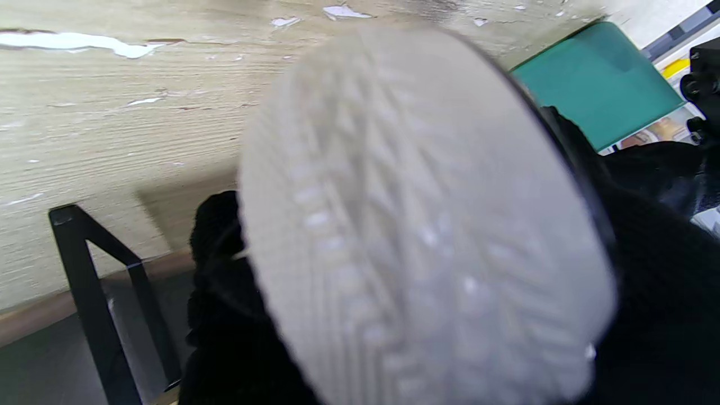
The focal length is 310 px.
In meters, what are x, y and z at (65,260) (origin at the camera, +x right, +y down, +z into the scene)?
(-0.199, 0.040, 0.200)

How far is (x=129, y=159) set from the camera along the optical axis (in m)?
0.20

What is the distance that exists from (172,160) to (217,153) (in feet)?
0.11

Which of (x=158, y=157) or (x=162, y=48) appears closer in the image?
(x=162, y=48)

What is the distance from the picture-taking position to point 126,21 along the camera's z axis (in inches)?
4.89

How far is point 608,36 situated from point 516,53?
12.1 centimetres

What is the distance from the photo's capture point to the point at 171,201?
0.28 meters

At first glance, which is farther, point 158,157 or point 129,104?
point 158,157

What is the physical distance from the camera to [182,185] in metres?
0.26

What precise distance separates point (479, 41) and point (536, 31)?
9.8 cm

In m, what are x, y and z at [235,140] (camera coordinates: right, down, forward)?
(-0.104, -0.047, 0.242)

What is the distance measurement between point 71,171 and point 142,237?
15.0 centimetres

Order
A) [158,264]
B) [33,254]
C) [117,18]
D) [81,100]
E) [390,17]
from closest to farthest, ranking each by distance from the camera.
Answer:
[117,18], [81,100], [390,17], [33,254], [158,264]

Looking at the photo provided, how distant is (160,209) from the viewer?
0.28 m

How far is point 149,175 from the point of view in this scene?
226mm

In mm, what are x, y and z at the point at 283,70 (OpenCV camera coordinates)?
(-53, -83, 196)

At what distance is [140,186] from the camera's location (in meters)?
0.23

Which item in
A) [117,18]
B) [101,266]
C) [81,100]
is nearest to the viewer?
[117,18]

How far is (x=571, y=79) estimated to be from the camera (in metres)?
0.38

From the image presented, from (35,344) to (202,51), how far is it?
1.321ft

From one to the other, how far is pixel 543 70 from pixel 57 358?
656 mm

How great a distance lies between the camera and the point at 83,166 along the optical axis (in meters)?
0.18

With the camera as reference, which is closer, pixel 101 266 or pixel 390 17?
pixel 390 17
